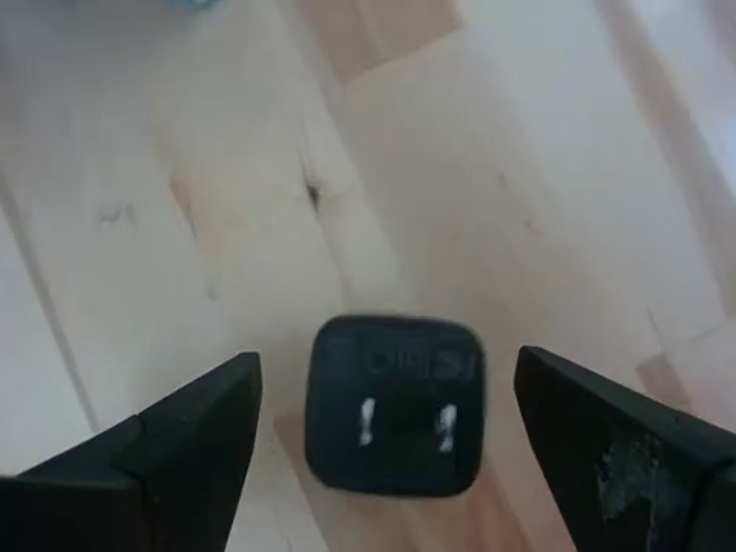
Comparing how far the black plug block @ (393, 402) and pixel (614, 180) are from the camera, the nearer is the black plug block @ (393, 402).
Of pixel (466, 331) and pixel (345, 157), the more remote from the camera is pixel (345, 157).
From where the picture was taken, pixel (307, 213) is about 130mm away.
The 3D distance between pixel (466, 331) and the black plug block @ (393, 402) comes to 19mm.
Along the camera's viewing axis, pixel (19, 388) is 124mm out.
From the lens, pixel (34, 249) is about 128mm away.
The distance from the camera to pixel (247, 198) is 130mm.
